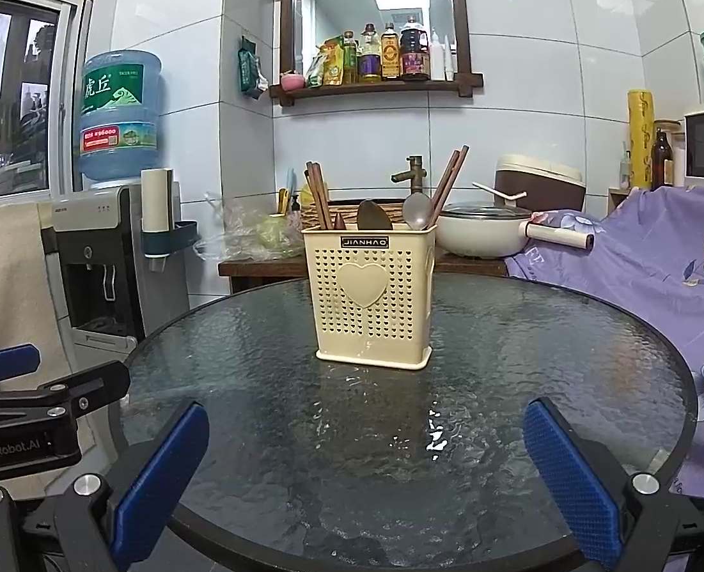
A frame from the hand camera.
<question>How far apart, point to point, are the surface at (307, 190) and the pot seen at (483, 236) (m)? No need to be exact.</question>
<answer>0.71 metres.</answer>
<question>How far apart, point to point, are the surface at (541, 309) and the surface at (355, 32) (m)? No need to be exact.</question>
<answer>1.23 metres.</answer>
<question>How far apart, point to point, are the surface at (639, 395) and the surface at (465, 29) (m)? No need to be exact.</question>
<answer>1.35 metres.</answer>
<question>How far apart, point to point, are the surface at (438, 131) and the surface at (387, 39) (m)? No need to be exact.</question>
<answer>0.39 metres.</answer>
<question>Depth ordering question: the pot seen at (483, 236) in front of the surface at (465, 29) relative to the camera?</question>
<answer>Yep.</answer>
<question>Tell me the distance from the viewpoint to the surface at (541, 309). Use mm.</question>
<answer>619 millimetres.</answer>
